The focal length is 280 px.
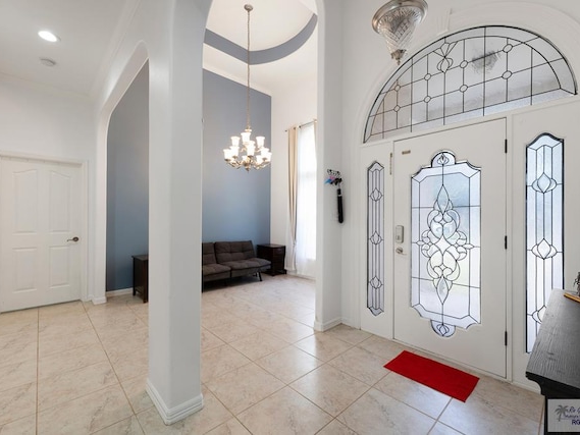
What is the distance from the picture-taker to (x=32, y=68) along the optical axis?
11.7 feet

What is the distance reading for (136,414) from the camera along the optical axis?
191 centimetres

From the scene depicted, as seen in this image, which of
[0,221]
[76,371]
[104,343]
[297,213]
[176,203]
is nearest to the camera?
[176,203]

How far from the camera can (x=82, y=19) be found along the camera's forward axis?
2.65 m

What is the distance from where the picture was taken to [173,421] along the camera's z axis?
1.81 meters

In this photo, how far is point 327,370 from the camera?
2.39 metres

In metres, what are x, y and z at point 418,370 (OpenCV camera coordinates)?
(1.10, 1.31, 2.35)

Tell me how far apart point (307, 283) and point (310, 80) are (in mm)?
4249

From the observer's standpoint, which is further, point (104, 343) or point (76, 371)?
point (104, 343)

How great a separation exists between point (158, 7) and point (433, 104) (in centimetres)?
244

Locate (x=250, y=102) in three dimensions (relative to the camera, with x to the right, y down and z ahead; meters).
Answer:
(-0.89, -2.62, 6.36)

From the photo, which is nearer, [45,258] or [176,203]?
[176,203]

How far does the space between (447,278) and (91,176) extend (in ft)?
16.4

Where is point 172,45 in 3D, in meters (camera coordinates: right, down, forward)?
(-0.73, -1.07, 1.75)

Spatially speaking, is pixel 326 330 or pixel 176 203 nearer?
pixel 176 203

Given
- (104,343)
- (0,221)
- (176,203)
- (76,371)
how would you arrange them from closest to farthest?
(176,203) → (76,371) → (104,343) → (0,221)

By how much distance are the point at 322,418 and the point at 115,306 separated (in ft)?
11.8

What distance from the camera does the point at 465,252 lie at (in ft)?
8.02

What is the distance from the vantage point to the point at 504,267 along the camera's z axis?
2210 millimetres

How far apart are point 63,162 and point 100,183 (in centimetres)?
62

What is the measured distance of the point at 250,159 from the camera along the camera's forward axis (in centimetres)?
456

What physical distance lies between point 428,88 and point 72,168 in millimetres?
4986

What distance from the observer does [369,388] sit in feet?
6.97
